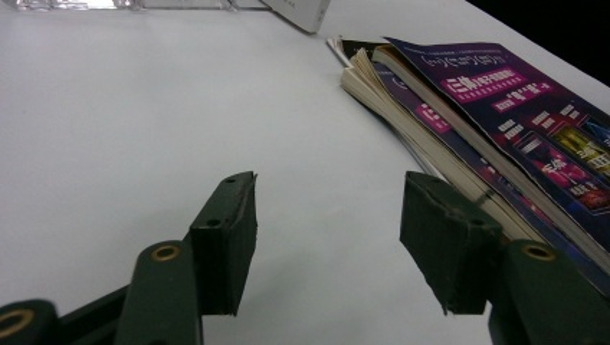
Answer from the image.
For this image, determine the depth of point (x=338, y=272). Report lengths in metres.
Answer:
0.138 m
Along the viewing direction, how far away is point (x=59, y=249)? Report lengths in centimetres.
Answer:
11.7 cm
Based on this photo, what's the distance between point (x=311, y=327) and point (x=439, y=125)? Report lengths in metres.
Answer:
0.153 m
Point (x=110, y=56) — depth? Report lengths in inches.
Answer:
7.9 in
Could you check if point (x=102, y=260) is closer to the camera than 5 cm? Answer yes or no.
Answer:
no
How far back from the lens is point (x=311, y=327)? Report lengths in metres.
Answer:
0.120 m
